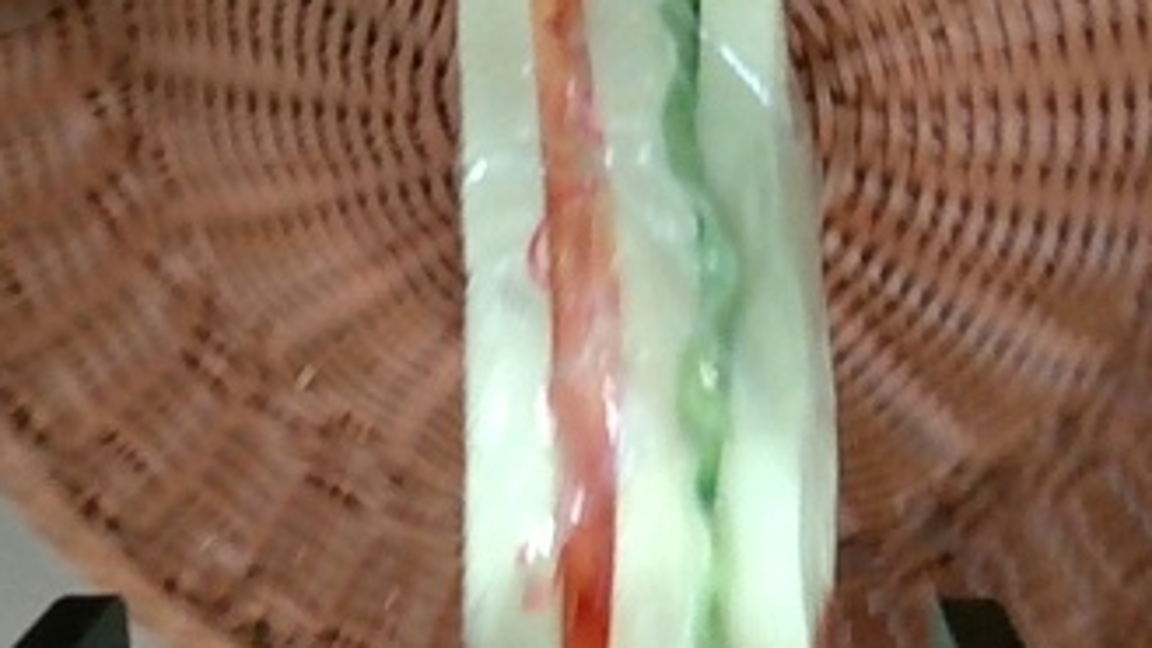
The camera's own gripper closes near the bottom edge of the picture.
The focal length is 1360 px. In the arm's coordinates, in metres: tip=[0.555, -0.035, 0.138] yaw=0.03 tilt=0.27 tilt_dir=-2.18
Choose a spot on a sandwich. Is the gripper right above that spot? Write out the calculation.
Sandwich: pixel (642, 288)
Going straight down, the gripper lands at: (595, 460)
Error right in the image ≈ 0.006 m
Error up in the image ≈ 0.023 m
Image right, in the arm's axes = (cos(yaw), sin(yaw)) = (cos(0.03), sin(0.03)) = (1.000, 0.030)
Image up, in the arm's axes = (-sin(yaw), cos(yaw)) = (-0.030, 1.000)
Move = error right · image right + error up · image up = 0.006 · (1.000, 0.030) + 0.023 · (-0.030, 1.000) = (0.005, 0.023) m
Target = tip + move = (0.555, -0.035) + (0.005, 0.023) = (0.560, -0.012) m
Distance to move = √(0.005² + 0.023²) = 0.024 m
Lined up (within 0.02 m)? 0.024 ≥ 0.02, so no
